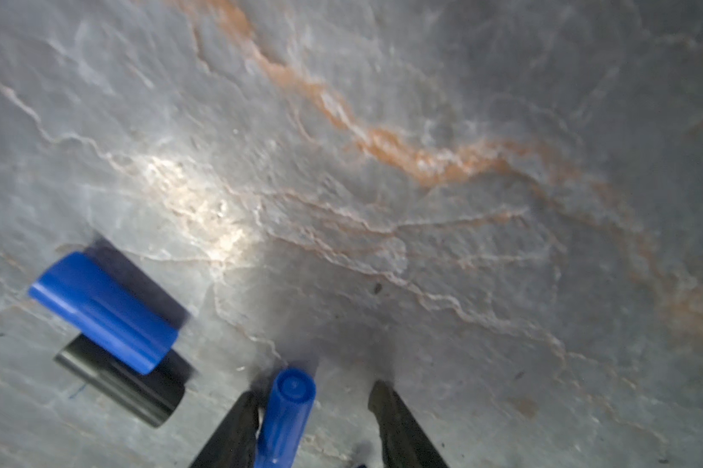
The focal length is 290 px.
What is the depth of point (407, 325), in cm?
8.4
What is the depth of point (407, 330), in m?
0.084
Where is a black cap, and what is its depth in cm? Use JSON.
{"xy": [121, 380], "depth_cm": 8.0}
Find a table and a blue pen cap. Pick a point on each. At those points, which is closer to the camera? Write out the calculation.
Table: pixel (391, 131), depth ≈ 6.4 cm
Blue pen cap: pixel (285, 433), depth ≈ 8.4 cm
Depths: 6.4 < 8.4
Answer: table
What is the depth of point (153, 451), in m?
0.110
